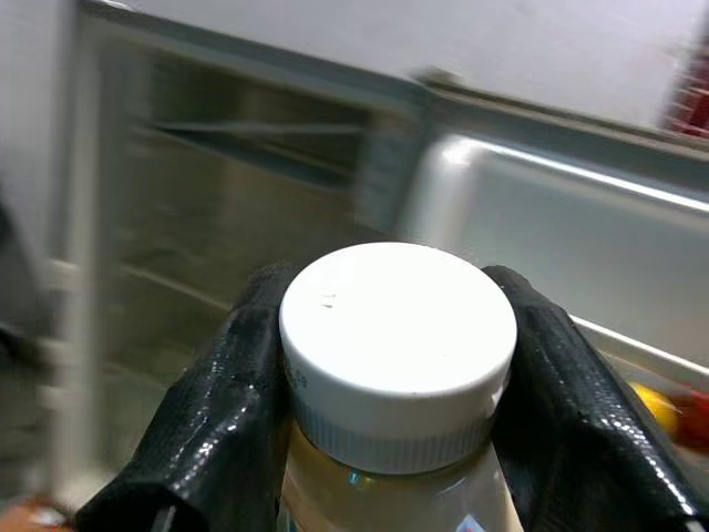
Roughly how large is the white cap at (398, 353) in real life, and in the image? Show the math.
Physical span ≈ 4.0 cm
Edge pixels: (398, 243), (398, 473)
Span in pixels = 473 − 243 = 230 px
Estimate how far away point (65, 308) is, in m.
0.631
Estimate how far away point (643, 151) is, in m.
0.296
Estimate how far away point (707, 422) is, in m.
0.251
